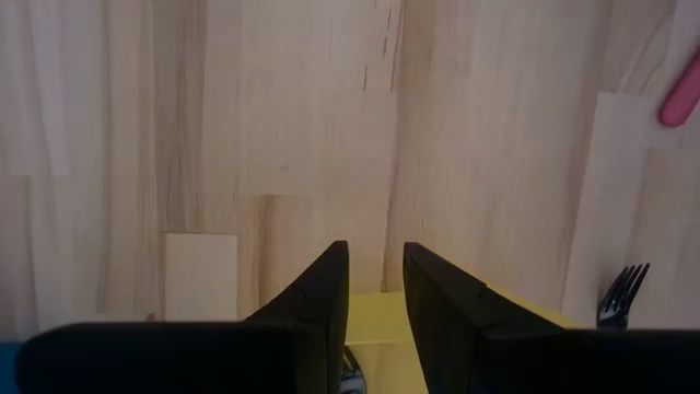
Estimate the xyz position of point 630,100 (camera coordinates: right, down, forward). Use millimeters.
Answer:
(192, -69, 242)

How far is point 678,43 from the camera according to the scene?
0.240 meters

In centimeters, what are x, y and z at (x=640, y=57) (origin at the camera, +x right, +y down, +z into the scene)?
(19.5, -9.7, 23.7)

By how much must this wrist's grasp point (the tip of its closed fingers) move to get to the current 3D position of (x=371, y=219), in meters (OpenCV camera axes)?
(0.002, -0.007, 0.118)

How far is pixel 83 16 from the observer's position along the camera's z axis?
18.5cm

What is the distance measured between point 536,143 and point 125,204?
26.0 centimetres

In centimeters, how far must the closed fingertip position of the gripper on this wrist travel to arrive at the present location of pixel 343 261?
2.5

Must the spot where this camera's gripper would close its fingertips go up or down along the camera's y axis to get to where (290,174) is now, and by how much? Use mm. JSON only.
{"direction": "up", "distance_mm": 35}

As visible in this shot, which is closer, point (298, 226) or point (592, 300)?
point (298, 226)

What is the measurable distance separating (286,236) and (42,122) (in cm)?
14.6

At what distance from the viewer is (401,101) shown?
218mm

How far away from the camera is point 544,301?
0.258 meters

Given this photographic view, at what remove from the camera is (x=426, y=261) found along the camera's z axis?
0.091 metres

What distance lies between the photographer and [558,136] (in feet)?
0.780

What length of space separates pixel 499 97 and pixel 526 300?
0.145 m

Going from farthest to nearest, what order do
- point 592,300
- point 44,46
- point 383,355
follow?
1. point 592,300
2. point 383,355
3. point 44,46

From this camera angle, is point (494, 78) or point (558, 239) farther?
point (558, 239)

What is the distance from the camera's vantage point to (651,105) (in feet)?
0.803

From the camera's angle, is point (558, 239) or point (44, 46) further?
point (558, 239)

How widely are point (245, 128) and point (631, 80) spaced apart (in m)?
0.258

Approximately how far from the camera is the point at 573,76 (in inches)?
9.14

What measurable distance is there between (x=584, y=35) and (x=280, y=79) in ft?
0.650

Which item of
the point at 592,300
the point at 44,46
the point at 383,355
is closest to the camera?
the point at 44,46

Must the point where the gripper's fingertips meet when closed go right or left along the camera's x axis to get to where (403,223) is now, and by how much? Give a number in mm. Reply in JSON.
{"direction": "right", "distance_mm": 23}

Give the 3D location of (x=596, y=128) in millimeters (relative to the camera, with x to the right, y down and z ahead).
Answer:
(168, -49, 241)

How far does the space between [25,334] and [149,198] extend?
0.358 ft

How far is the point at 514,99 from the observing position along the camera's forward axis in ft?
0.750
